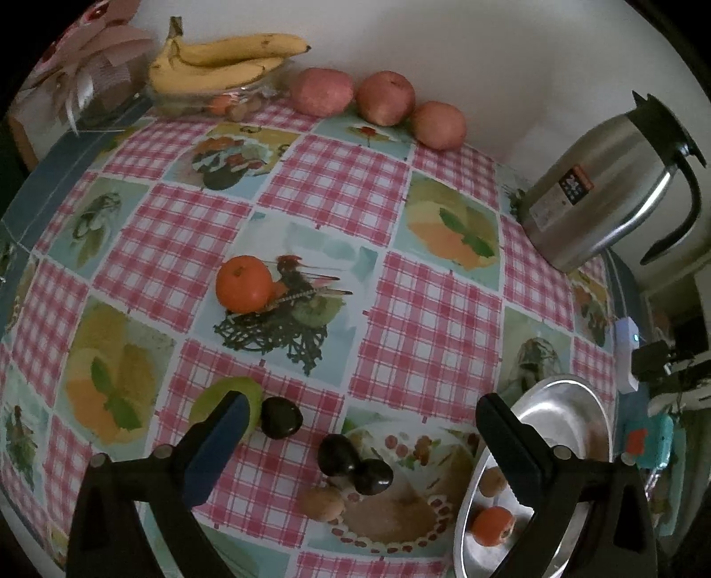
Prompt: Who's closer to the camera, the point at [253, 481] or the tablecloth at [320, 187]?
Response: The point at [253, 481] is closer to the camera.

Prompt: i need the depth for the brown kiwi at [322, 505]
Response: Looks like 13.5 centimetres.

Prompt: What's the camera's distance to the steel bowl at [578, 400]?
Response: It's about 20.5 centimetres away.

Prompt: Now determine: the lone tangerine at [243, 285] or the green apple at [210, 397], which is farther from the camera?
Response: The lone tangerine is further.

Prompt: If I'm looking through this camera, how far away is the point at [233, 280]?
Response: Approximately 15.9 centimetres.

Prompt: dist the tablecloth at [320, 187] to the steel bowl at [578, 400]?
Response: Around 33.6 centimetres.

